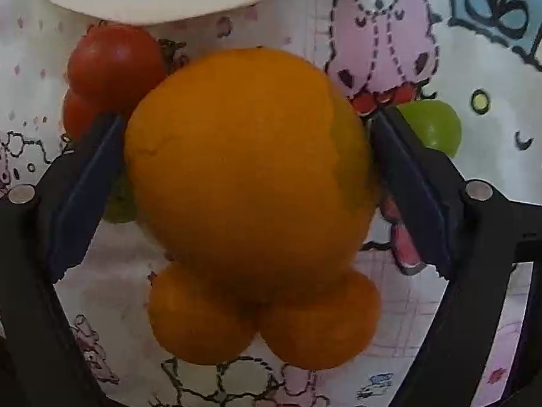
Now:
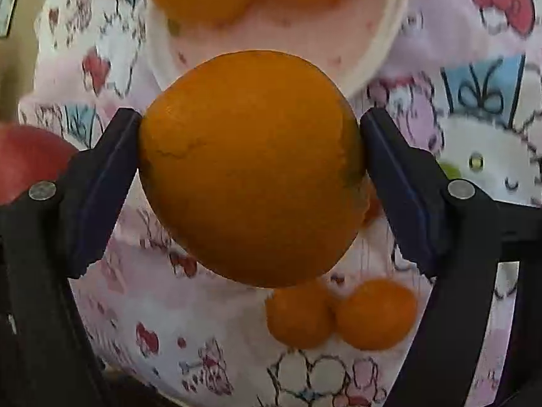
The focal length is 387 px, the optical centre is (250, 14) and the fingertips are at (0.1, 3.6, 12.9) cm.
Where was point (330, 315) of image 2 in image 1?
[250, 311]
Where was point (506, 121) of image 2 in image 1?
[528, 49]
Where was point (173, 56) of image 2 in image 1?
out of view
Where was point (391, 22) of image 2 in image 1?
out of view
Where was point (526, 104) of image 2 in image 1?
out of view
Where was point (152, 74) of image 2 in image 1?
out of view
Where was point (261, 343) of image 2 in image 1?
[148, 331]
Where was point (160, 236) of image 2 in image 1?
out of view
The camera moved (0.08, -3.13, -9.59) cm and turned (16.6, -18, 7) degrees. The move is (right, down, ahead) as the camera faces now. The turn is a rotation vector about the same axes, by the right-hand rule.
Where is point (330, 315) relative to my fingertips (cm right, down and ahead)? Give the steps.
Same point in image 1: (250, 311)
Lens distortion: large, but it has little effect on this depth
With the camera's turn undone = (250, 311) rotated by (-16.6, 18, -7) degrees = (465, 578)
Parallax in y = 578 − 315 = 263 px
Pixels from centre = 578 − 14 = 564 px
Depth = (focal length × move down − pixels from centre × move ahead) ÷ parallax = (387 × (-3.13) − 564 × (-9.59)) ÷ 263 = (-1211.31 − (-5408.76)) ÷ 263 = 4197.45 ÷ 263 = 16.0 cm
Right of the camera ≈ 4.3 cm
Down from the camera ≈ 16.5 cm
Offset = (right, down, depth) − fingertips = (4.3, 16.5, 16.0) − (0.1, 3.6, 12.9) = (4.2, 12.9, 3.1) cm
Between the fingers? no
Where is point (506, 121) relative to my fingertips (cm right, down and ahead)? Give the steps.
Same point in image 1: (528, 49)
Lens distortion: large, but it has little effect on this depth
With the camera's turn undone = (528, 49) rotated by (-16.6, 18, -7) degrees = (825, 146)
Parallax in x = 825 − 506 = 319 px
Pixels from centre = 825 − 250 = 575 px
Depth = (focal length × move right − pixels from centre × move ahead) ÷ parallax = (387 × 0.08 − 575 × (-9.59)) ÷ 319 = (30.96 − (-5514.25)) ÷ 319 = 5545.21 ÷ 319 = 17.4 cm
Right of the camera ≈ 14.2 cm
Down from the camera ≈ 5.9 cm
Offset = (right, down, depth) − fingertips = (14.2, 5.9, 17.4) − (0.1, 3.6, 12.9) = (14.1, 2.3, 4.5) cm
Between the fingers? no
